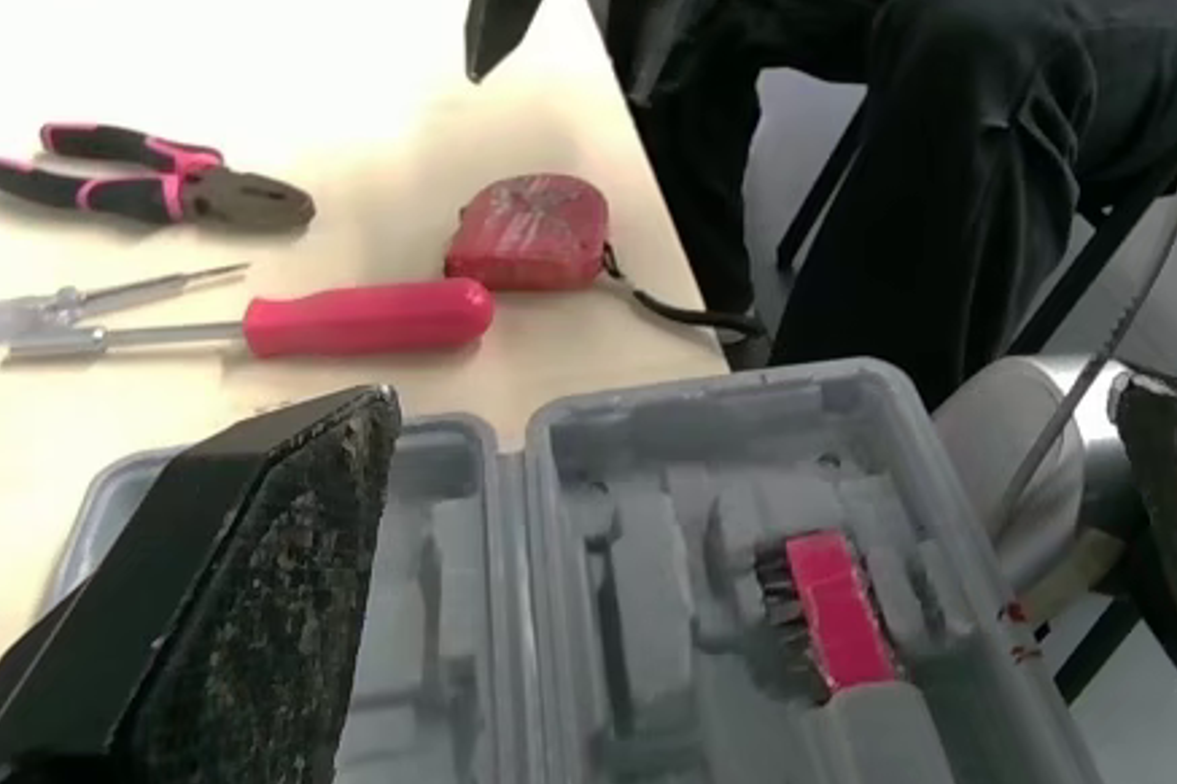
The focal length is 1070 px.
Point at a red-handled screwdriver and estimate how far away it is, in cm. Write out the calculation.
Pixel: (445, 311)
Endpoints: (9, 357), (494, 308)
Span in the image = sqrt((494 - 9)**2 + (357 - 308)**2) = 487 px
Real span ~ 17.0 cm
Distance = focal length * real span / span in the image = 1070 * 17.0 / 487 = 37.4 cm
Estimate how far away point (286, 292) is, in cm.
39.2
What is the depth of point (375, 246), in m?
0.41
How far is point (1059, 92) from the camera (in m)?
0.76
